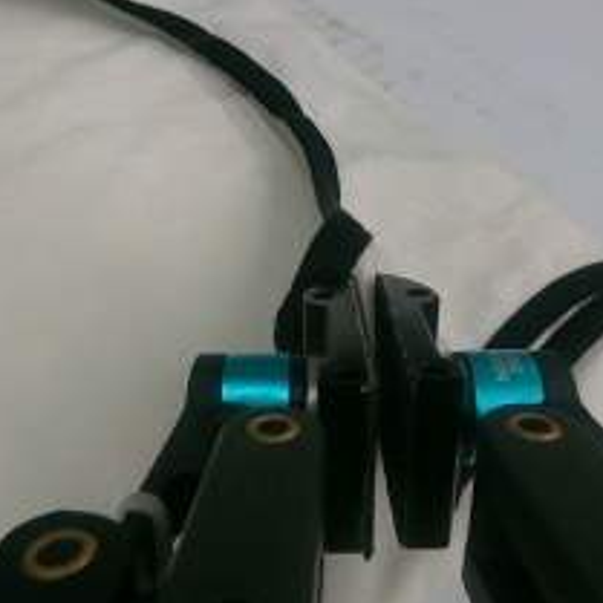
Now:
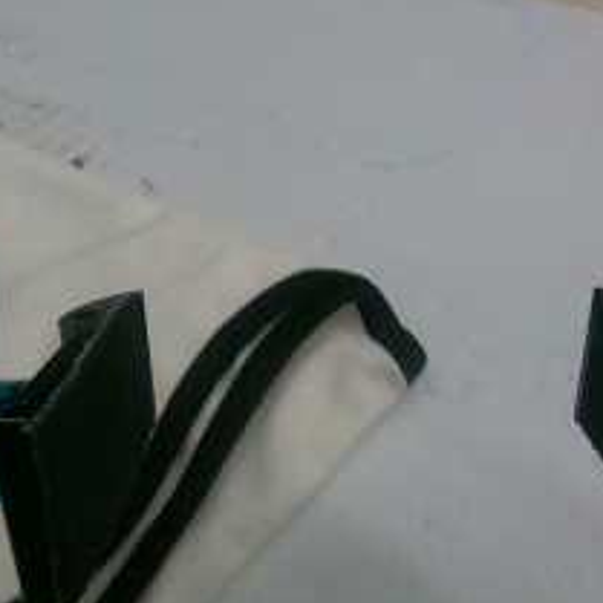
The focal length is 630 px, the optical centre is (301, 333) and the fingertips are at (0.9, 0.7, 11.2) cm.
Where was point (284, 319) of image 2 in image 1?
[598, 297]
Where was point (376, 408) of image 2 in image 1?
out of view
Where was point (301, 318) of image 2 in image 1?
out of view
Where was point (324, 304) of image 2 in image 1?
out of view
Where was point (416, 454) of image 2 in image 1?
out of view
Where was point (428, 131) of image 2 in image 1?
out of view
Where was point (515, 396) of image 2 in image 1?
out of view
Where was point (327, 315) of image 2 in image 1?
out of view
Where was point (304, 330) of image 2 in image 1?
out of view
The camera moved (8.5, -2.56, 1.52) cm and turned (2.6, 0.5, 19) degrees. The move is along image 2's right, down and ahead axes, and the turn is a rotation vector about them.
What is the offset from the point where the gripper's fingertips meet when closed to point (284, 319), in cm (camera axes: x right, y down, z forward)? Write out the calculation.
In image 1: (598, 297)
Lens distortion: small
Corrected for the turn = (598, 297) rotated by (-2.6, -0.5, -19) degrees = (567, 232)
Shift in x = 567 - 284 = 283 px
Pixels from centre = 567 - 301 = 266 px
Depth = (focal length * move right - pixels from centre * move ahead) / shift = (630 * 8.5 - 266 * 1.52) / 283 = (5355 - 404.32) / 283 = 4950.68 / 283 = 17.5 cm
Right of the camera = (x - centre x) * depth / focal length = (284 - 301) * 17.5 / 630 = -0.5 cm
Down from the camera = (y - centre y) * depth / focal length = (319 - 333) * 17.5 / 630 = -0.4 cm
Offset = (right, down, depth) - fingertips = (-0.5, -0.4, 17.5) - (0.9, 0.7, 11.2) = (-1.4, -1.1, 6.3) cm
If I closed now, would that point be between the fingertips? no
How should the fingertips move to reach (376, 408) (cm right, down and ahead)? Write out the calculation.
In image 1: out of view, so can't triangulate
Depth by eye ≈ 16.9 cm
Right of the camera = (x - centre x) * depth / focal length = (376 - 301) * 16.9 / 630 = 2.0 cm
Down from the camera = (y - centre y) * depth / focal length = (408 - 333) * 16.9 / 630 = 2.0 cm
Offset = (right, down, depth) - fingertips = (2.0, 2.0, 16.9) - (0.9, 0.7, 11.2) = (1.1, 1.3, 5.7) cm
If I closed now, would that point be between the fingertips? no
